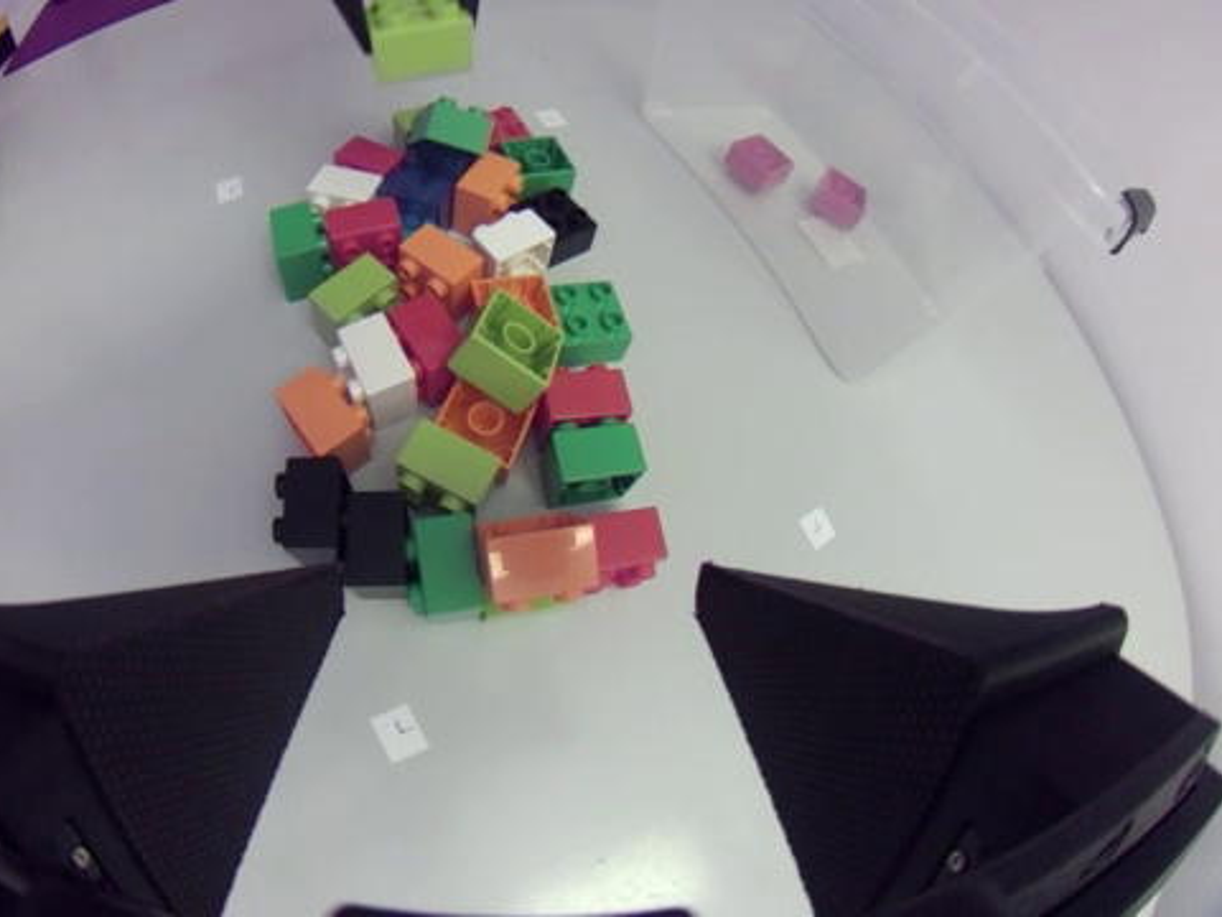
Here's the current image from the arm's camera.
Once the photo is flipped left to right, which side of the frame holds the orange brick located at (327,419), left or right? right
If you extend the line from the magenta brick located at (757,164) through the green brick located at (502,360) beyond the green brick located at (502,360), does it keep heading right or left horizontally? left
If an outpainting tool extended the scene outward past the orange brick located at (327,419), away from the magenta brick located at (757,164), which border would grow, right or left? left
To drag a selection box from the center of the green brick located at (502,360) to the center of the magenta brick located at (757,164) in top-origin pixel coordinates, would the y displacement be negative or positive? negative
